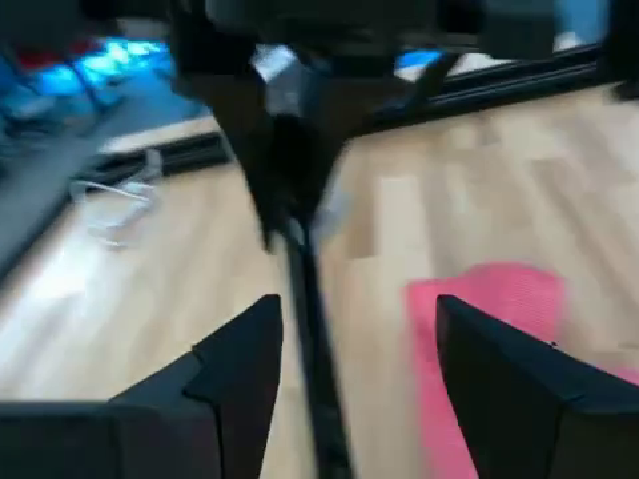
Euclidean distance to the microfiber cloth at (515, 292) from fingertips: 7.2 inches
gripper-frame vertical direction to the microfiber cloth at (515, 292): down
